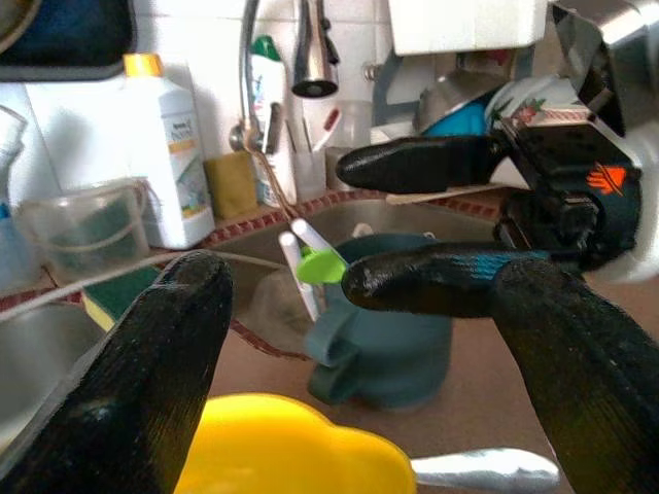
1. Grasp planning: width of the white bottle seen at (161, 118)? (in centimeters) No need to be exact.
Best guess: 8 centimeters.
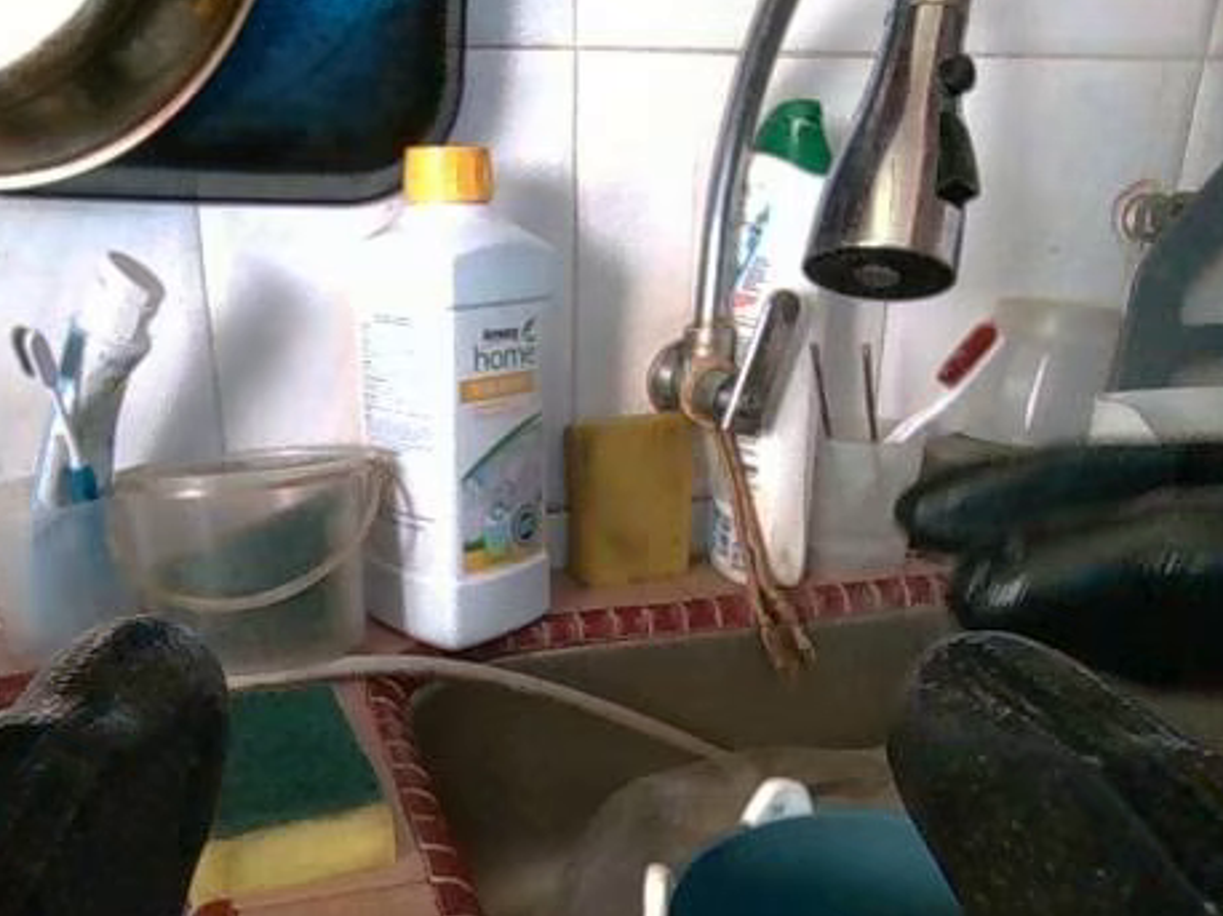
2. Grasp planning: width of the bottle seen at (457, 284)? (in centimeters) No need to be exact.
Best guess: 8 centimeters.
